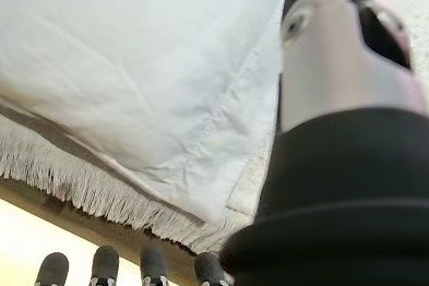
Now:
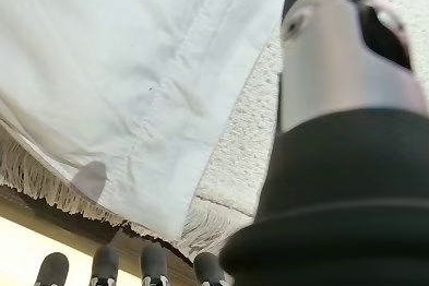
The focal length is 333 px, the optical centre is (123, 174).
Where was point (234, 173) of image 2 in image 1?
[253, 182]
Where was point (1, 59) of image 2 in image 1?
[36, 71]
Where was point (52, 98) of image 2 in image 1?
[82, 108]
